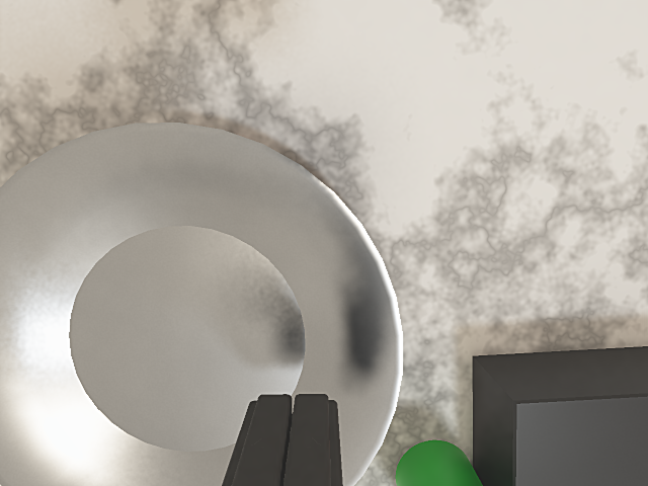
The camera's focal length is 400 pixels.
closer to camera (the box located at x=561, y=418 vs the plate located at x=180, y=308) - The box.
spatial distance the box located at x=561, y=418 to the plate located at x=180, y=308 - 0.147 metres.
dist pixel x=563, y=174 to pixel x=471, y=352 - 0.083 metres.
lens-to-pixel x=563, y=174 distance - 0.165 metres.
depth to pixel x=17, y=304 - 0.157 metres.
